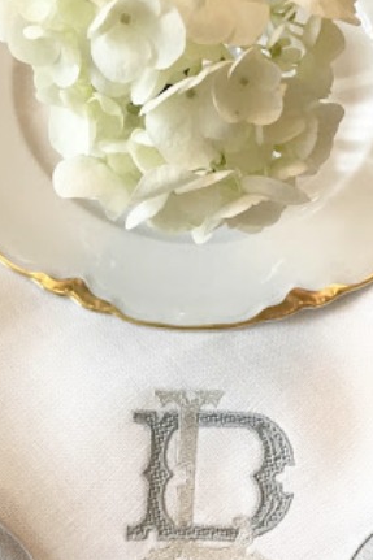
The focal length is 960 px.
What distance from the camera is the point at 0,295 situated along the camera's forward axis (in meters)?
0.42

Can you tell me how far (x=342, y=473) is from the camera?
15.8 inches

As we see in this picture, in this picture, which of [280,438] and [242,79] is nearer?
[242,79]

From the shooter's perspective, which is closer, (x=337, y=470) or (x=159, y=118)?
(x=159, y=118)

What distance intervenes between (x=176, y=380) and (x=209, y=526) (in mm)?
64

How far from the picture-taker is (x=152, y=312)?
413 millimetres

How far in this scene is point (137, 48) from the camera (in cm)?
33

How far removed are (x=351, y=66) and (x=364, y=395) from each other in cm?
16

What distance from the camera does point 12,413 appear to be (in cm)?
40

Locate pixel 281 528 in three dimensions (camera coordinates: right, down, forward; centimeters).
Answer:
(4, 10, 40)

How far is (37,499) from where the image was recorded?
396 mm

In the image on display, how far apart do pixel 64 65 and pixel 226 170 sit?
7 cm

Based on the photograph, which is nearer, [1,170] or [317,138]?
[317,138]

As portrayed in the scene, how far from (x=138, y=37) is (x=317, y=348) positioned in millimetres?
161

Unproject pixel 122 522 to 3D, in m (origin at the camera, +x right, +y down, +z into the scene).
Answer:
(-0.03, 0.10, 0.40)

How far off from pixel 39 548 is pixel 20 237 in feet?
0.44

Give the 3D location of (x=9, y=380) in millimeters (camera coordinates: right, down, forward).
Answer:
(-75, 43, 408)

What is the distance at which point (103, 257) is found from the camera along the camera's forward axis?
42 centimetres

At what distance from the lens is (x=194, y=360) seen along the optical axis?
16.6 inches

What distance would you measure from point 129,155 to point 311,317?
115mm

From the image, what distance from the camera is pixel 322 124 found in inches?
14.7
